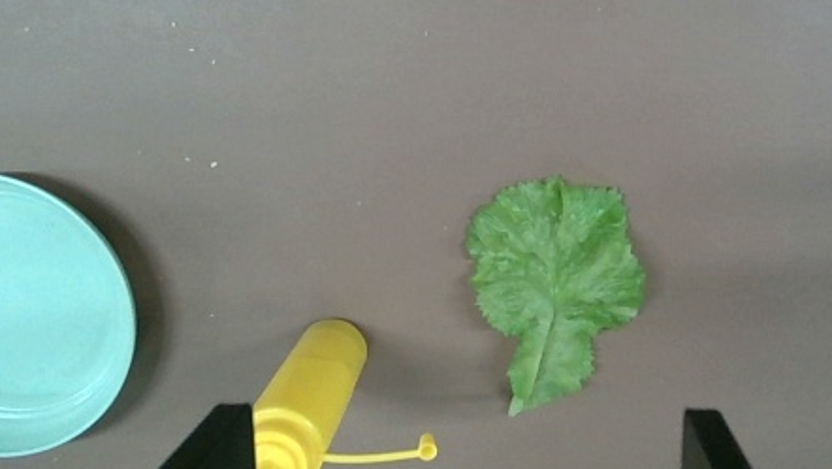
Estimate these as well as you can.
Which direction should the leaf be nudged, left or right, to bring it sideways toward the yellow squeeze bottle seen at (300, 409) in the picture?
Options: right | left
left

Sliding the yellow squeeze bottle seen at (300, 409) straight sideways in the image until it meets the leaf, which direction would it travel: left or right?
Options: left | right
right

Scanning the photo from top to bottom, which of the leaf or the yellow squeeze bottle seen at (300, 409) would you reach first?
Options: the yellow squeeze bottle | the leaf
the leaf

If the left and right halves of the photo were swapped, would the mint-green plate seen at (23, 292) end up in the left half?
Options: yes | no
no

Pushing it away from the image centre, which direction does the mint-green plate seen at (23, 292) go: right or left?
Options: left | right
left

